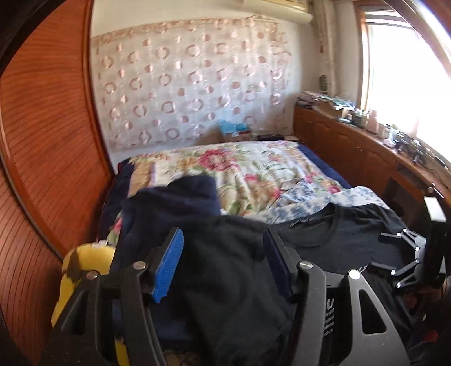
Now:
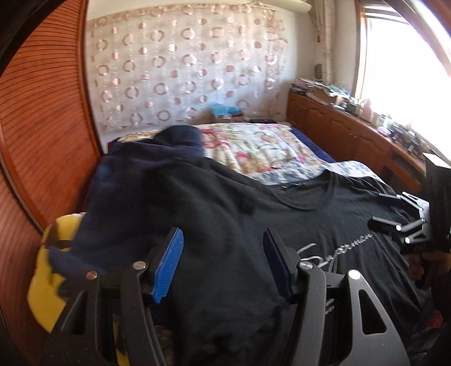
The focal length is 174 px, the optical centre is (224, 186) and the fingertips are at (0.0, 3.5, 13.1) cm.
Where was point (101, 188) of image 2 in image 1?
[126, 239]
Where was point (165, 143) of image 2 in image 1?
[182, 192]
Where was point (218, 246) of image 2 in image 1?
[236, 294]
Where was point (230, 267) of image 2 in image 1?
[246, 309]
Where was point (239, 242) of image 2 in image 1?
[252, 287]
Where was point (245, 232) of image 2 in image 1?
[256, 278]
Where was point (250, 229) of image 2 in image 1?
[261, 273]
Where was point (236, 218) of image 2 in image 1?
[251, 266]
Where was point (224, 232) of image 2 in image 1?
[241, 281]
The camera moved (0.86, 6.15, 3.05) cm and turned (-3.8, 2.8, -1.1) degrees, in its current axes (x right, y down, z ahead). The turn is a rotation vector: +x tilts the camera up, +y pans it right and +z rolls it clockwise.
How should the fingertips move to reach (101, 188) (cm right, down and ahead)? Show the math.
Same point in image 1: (126, 239)
Lens distortion: too large to triangulate
Estimated depth ≈ 20.0 cm
Right of the camera ≈ -17.4 cm
Down from the camera ≈ 0.3 cm
Offset = (right, down, depth) - fingertips = (-17.4, 0.3, 20.0) - (0.0, 3.5, 13.1) = (-17.4, -3.2, 6.9) cm
Is that point where the fingertips would close? no
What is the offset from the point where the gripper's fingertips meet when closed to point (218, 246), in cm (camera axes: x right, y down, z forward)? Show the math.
Same point in image 1: (236, 294)
Lens distortion: too large to triangulate
Estimated depth ≈ 15.8 cm
Right of the camera ≈ -0.6 cm
Down from the camera ≈ 5.6 cm
Offset = (right, down, depth) - fingertips = (-0.6, 5.6, 15.8) - (0.0, 3.5, 13.1) = (-0.6, 2.1, 2.7) cm
Is that point where the fingertips would close? no
